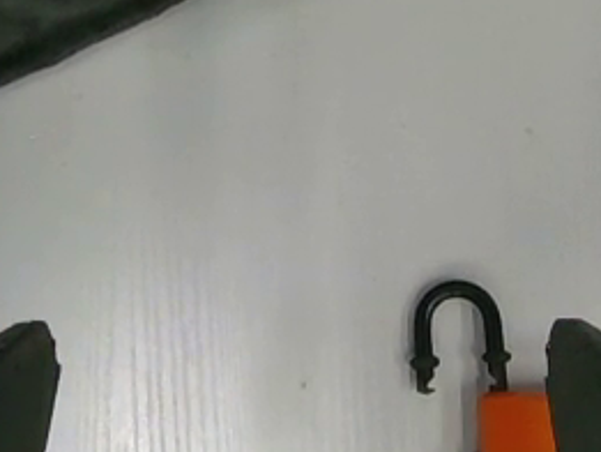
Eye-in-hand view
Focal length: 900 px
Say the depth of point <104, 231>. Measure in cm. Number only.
34.2
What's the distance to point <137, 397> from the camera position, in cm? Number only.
33.6
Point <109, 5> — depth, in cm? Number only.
32.2
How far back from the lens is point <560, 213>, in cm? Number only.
33.8
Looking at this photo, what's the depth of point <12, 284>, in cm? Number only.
34.1
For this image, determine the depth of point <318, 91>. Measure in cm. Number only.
34.4
